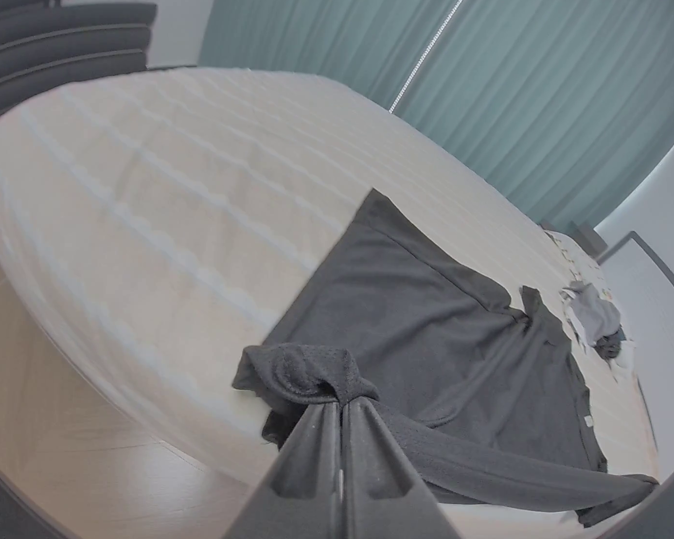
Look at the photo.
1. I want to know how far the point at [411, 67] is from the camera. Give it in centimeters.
123.4 cm
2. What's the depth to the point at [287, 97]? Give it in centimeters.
59.5 cm
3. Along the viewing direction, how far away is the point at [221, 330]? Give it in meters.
0.172 m
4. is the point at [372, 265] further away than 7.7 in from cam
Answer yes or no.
Yes
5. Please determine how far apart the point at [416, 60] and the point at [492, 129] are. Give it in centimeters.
61.9 cm
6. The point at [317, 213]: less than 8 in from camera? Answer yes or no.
No
